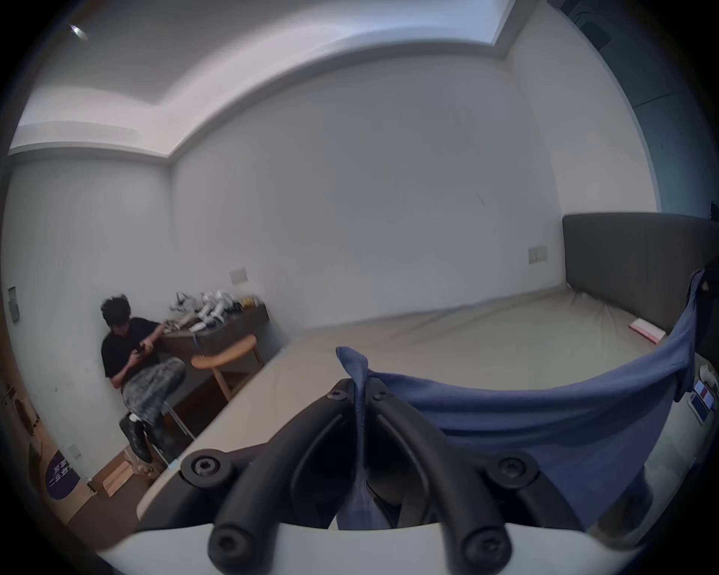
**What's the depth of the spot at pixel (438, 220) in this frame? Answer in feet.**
It's 3.9 feet away.

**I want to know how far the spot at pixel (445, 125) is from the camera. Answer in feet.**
The camera is 3.3 feet from the spot at pixel (445, 125).

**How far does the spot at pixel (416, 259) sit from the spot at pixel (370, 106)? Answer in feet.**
It comes to 3.5 feet.

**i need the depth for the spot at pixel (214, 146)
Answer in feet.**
The spot at pixel (214, 146) sits about 4.2 feet away.

